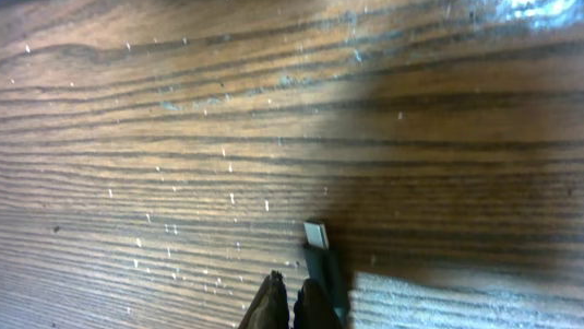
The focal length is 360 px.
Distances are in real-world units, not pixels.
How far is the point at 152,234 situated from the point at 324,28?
0.098 meters

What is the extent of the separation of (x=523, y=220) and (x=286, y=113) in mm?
64

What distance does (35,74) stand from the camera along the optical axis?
14.0 cm

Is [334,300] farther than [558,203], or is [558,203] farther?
[334,300]

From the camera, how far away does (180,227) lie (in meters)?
0.128

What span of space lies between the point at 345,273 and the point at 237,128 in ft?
0.177

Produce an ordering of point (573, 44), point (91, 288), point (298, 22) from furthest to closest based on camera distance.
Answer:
point (91, 288) > point (298, 22) > point (573, 44)

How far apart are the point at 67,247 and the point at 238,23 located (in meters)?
0.133

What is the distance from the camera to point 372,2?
82 millimetres

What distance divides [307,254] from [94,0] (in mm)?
108

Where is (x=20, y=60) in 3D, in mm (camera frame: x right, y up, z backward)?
(-108, 41, -142)

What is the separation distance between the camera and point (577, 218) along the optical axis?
76 mm

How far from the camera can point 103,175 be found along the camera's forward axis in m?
0.139

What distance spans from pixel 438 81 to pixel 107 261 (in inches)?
5.77

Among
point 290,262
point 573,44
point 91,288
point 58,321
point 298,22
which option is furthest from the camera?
point 58,321

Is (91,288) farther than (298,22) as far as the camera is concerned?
Yes

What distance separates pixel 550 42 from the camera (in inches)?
2.76

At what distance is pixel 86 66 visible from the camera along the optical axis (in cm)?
12.7

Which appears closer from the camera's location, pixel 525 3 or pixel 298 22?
pixel 525 3

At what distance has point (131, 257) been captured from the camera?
0.144 m

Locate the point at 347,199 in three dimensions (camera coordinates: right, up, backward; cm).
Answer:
(1.5, -1.0, -9.8)

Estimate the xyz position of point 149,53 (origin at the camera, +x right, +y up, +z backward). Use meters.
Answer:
(-0.046, 0.036, -0.114)

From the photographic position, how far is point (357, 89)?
8.9 cm
